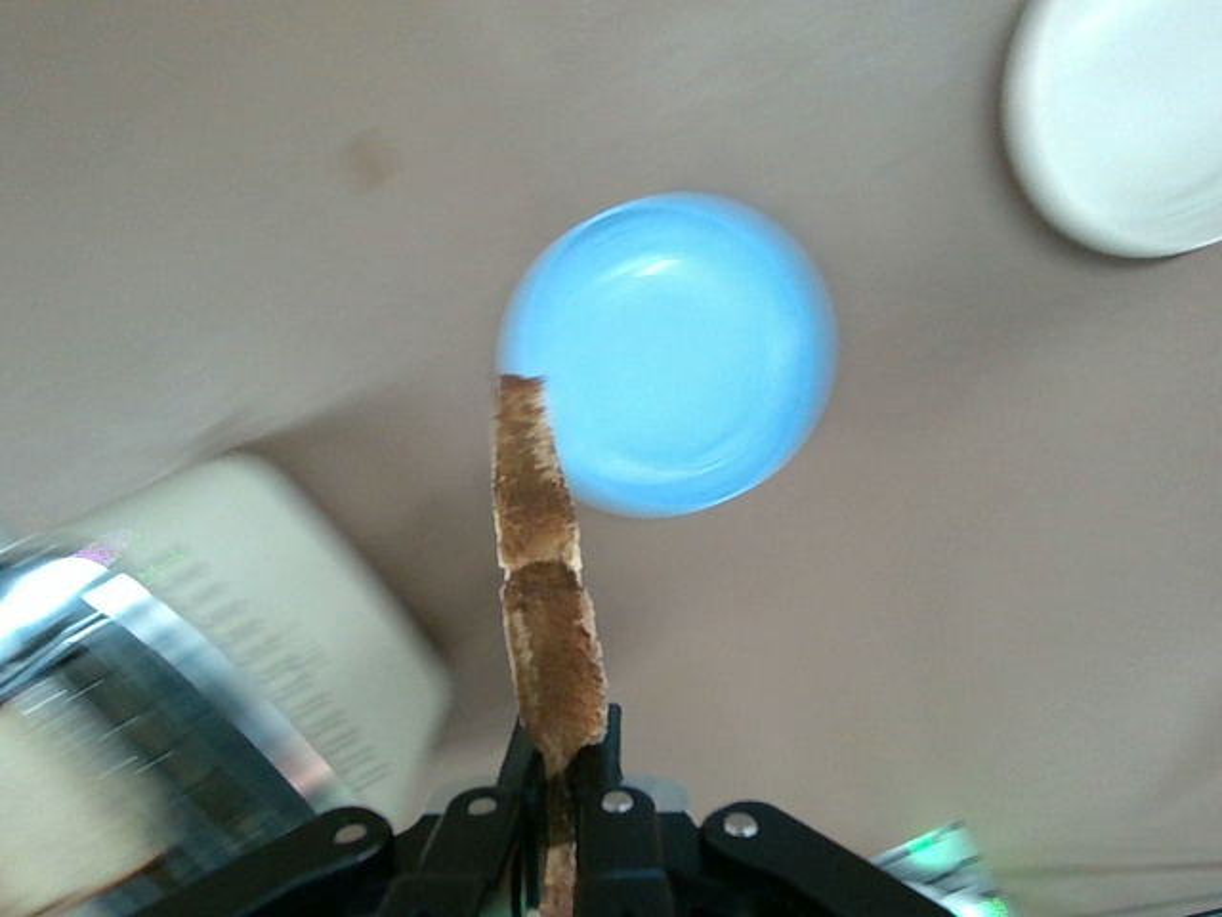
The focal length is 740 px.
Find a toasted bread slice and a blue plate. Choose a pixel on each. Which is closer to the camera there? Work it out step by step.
Toasted bread slice: pixel (543, 575), depth ≈ 14.0 cm
Blue plate: pixel (667, 352), depth ≈ 48.1 cm
Compare the depths: 14.0 < 48.1
Closer to the camera: toasted bread slice
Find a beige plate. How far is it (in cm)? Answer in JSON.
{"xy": [1127, 115], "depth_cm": 43.8}
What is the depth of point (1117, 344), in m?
0.488
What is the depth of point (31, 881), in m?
0.331
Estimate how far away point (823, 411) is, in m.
0.499
